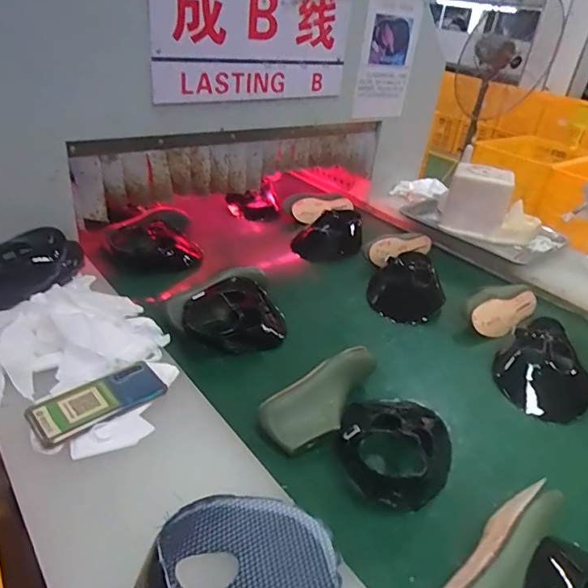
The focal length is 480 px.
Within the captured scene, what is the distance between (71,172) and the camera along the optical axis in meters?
0.971

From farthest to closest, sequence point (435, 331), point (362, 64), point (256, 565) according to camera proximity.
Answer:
1. point (362, 64)
2. point (435, 331)
3. point (256, 565)

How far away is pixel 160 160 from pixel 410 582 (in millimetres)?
921

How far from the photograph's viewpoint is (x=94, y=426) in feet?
1.970

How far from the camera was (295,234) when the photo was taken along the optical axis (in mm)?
1382

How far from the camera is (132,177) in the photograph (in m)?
1.013

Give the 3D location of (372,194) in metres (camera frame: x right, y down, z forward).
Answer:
(0.245, -0.311, 1.501)

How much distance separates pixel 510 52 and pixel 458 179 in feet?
5.640

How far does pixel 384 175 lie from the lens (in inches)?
58.62

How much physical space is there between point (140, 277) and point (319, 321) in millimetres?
460

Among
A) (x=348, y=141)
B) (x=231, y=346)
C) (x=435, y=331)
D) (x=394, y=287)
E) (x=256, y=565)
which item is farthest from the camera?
(x=348, y=141)

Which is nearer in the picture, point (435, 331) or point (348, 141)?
point (435, 331)

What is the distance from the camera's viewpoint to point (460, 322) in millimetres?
997

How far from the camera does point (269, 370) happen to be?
875mm

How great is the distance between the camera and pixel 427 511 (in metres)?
0.617

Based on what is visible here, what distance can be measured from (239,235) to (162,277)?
397 millimetres

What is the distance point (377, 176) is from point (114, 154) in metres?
0.804

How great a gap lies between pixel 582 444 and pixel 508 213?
68.0 cm

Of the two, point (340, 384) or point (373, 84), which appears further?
point (373, 84)

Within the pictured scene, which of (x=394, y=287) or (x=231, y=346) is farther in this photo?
(x=394, y=287)

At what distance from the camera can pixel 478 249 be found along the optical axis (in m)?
1.264

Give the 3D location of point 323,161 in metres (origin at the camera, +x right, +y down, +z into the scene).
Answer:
(0.083, -0.376, 1.361)

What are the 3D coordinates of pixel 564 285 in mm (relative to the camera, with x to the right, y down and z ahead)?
(637, -19, 1129)
